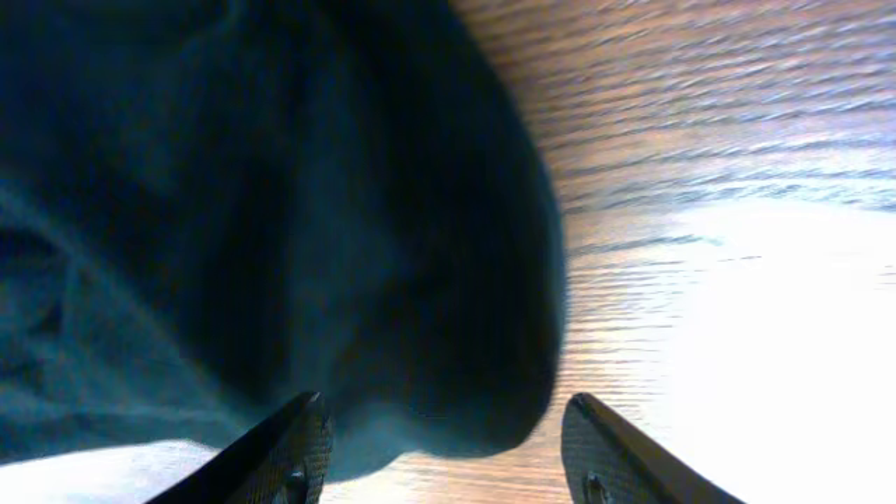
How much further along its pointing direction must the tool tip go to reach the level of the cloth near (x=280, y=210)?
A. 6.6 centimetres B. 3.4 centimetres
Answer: B
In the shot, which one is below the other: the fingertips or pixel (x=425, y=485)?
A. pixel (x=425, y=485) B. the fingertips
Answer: A
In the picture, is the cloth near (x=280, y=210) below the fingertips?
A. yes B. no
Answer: B
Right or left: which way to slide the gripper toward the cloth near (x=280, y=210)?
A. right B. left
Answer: B
